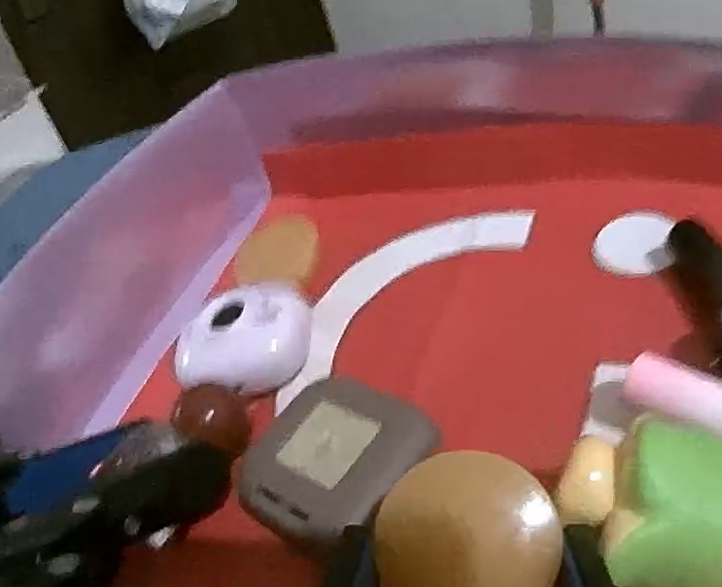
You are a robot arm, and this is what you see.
**Question:** 20 inches — is the surface at column 82, row 297 closer than that to the camera? Write 1 for yes and 0 for no.
**Answer:** 1

**Question:** Along the viewing direction, how far away is the surface at column 72, row 177, in inches?
**Answer:** The depth at the surface at column 72, row 177 is 19.9 inches.

**Question:** What's the distance from my viewpoint to the surface at column 235, row 539, in inches?
**Answer:** The distance between the lens and the surface at column 235, row 539 is 6.4 inches.

**Question:** closer one? the surface at column 672, row 4 / the surface at column 403, row 291
**Answer:** Between the surface at column 403, row 291 and the surface at column 672, row 4, the nearer to the camera turns out to be the surface at column 403, row 291.

